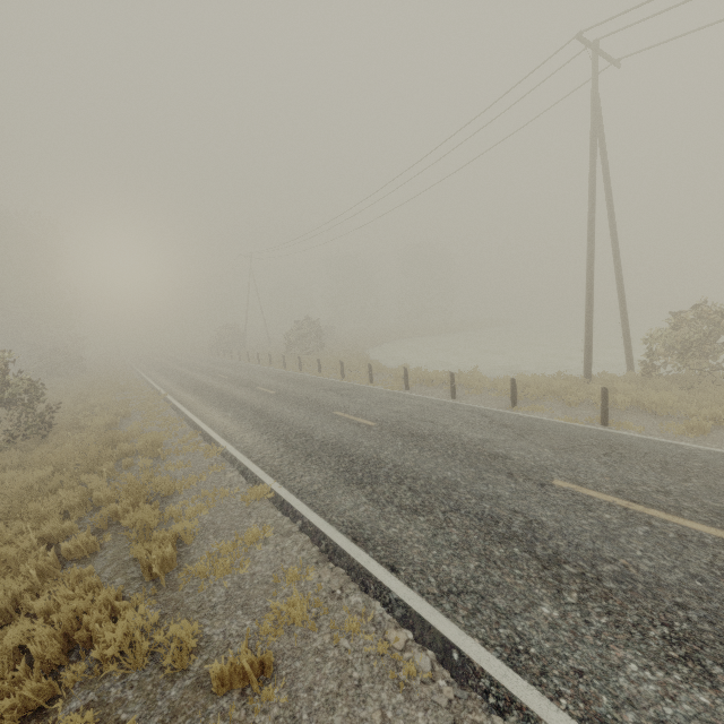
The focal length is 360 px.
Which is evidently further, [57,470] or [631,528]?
[57,470]

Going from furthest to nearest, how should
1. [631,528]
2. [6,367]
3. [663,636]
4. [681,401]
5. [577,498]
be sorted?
[6,367] > [681,401] > [577,498] > [631,528] > [663,636]

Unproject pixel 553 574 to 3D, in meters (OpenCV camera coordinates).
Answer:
(2.34, 2.58, 4.41)

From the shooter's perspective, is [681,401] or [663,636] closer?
[663,636]

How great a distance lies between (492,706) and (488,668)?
278mm

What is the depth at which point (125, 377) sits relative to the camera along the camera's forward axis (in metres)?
29.7

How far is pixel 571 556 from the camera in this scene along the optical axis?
4656 mm

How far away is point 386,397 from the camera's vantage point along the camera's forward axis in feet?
46.1

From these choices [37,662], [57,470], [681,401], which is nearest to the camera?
[37,662]

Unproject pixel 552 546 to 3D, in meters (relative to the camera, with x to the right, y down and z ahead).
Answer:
(2.56, 2.48, 4.86)

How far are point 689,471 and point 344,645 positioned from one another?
21.9 ft

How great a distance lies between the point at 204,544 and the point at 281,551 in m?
1.42

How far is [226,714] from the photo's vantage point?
3396mm

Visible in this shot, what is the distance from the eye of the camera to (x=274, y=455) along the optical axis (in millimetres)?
9219

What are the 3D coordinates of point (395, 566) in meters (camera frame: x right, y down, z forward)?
(0.45, 2.76, 4.89)

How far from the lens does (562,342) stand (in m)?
30.6

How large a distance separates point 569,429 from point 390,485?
17.1 feet

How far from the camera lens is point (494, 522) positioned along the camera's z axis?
552 centimetres

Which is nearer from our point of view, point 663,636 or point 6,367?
point 663,636

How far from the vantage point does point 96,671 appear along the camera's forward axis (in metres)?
3.87
